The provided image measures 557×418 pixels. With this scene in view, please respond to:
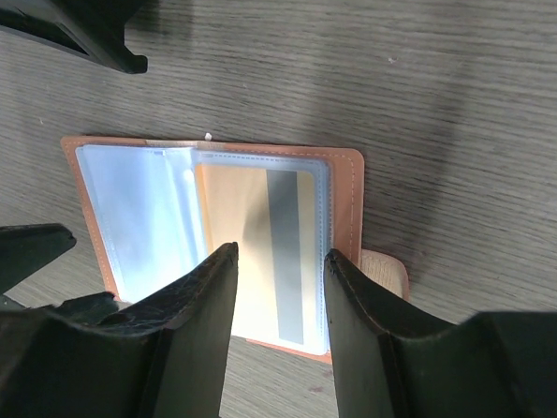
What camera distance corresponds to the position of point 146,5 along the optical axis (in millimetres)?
150

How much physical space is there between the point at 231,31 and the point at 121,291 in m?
0.16

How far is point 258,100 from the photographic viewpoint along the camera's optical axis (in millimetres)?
143

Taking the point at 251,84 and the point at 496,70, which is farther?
the point at 251,84

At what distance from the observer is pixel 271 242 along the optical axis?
0.16 m

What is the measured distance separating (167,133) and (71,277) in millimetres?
154

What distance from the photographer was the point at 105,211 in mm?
199

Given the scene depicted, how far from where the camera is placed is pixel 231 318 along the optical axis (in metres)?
0.13

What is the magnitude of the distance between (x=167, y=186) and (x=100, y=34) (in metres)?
0.07

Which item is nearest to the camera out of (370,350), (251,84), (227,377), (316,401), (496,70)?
(370,350)

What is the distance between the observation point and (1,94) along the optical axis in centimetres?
21.4

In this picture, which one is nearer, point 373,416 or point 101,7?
point 373,416

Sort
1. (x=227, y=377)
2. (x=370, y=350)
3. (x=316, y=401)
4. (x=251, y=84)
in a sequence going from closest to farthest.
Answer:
(x=370, y=350) → (x=251, y=84) → (x=316, y=401) → (x=227, y=377)

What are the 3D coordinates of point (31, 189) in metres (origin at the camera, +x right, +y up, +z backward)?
(-0.160, 0.012, -0.238)

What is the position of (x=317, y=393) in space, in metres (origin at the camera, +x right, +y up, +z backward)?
(0.021, -0.098, -0.193)

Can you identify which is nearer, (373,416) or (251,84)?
(373,416)

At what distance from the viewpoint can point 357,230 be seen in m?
0.14

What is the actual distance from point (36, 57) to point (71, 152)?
0.163 ft

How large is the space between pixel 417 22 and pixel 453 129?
0.04 meters

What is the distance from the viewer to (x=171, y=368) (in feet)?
0.21

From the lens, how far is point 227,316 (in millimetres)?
125

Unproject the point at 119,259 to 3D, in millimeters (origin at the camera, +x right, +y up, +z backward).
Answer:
(-91, -29, -210)

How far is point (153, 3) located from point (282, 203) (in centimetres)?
9.6
